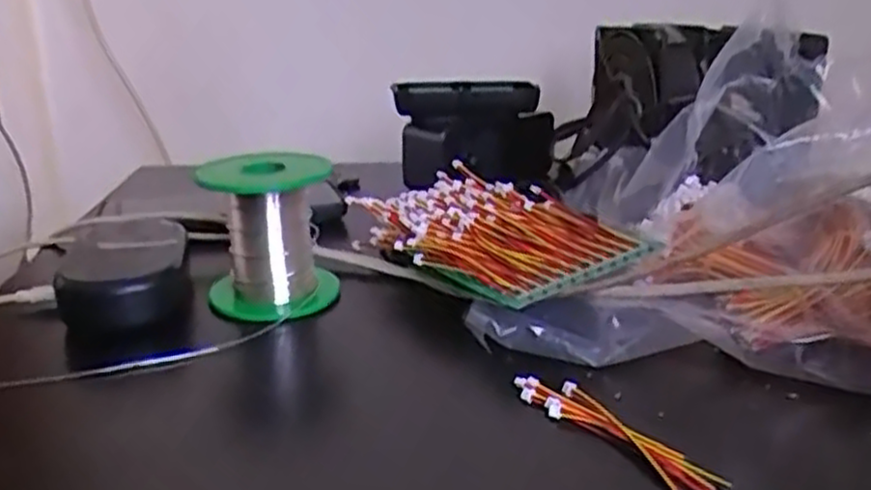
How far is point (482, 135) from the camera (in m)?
0.542
